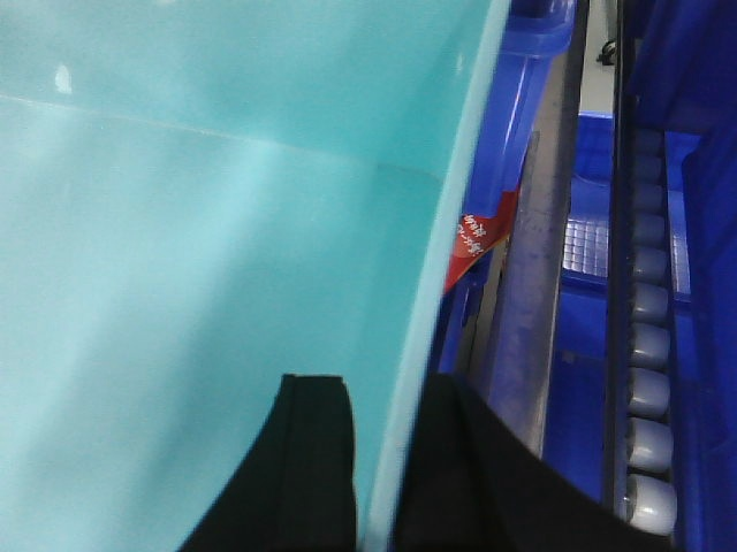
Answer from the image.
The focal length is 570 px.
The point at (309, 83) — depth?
~23.5 cm.
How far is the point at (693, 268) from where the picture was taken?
~41.7 cm.
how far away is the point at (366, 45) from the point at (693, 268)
~32.0 cm.
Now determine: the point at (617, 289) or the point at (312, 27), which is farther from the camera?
The point at (617, 289).
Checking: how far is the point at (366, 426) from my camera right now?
~20.9 cm.
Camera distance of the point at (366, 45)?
~22.1 cm.
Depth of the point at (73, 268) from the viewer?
~21.0 cm.
